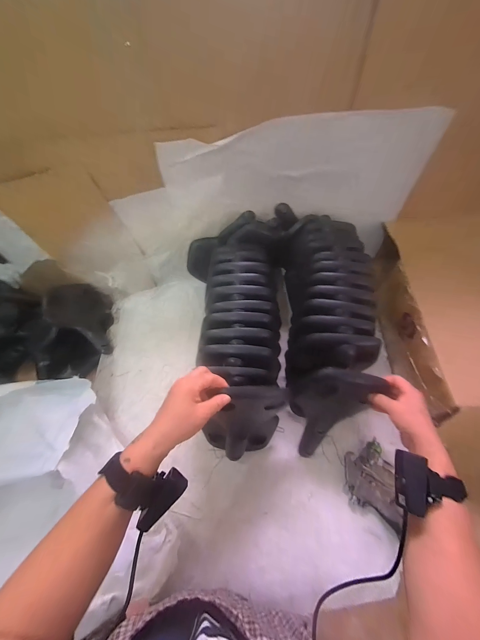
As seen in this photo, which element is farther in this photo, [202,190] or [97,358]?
[97,358]

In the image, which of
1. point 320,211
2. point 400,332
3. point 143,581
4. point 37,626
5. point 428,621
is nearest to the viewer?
point 37,626

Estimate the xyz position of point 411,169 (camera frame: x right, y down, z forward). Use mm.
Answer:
(404, -354, 563)

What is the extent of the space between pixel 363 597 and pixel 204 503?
326mm

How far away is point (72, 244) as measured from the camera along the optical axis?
683 mm

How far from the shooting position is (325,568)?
464 mm

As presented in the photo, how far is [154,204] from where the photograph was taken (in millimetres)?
618

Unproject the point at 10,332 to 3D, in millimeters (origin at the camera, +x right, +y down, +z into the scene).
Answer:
(-718, 40, 749)

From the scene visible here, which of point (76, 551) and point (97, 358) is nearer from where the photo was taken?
point (76, 551)

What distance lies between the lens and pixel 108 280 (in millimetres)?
790

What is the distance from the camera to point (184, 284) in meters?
0.794

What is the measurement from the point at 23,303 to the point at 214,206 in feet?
2.299

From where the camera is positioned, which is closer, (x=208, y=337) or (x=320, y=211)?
(x=208, y=337)

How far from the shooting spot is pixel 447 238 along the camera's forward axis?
2.166 feet

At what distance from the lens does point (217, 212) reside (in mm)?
652

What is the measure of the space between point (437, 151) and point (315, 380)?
2.461 ft

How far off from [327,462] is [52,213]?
0.880m

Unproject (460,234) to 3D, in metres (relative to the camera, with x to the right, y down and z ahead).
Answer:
(0.585, -0.226, 0.636)

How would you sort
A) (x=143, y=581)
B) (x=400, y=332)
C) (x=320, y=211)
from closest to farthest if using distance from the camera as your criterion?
(x=143, y=581) < (x=400, y=332) < (x=320, y=211)

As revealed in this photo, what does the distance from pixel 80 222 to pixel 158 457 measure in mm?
625

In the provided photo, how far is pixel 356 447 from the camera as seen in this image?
545mm

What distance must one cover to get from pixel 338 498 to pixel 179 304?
64.6 cm

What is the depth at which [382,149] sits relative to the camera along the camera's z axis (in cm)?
54.9
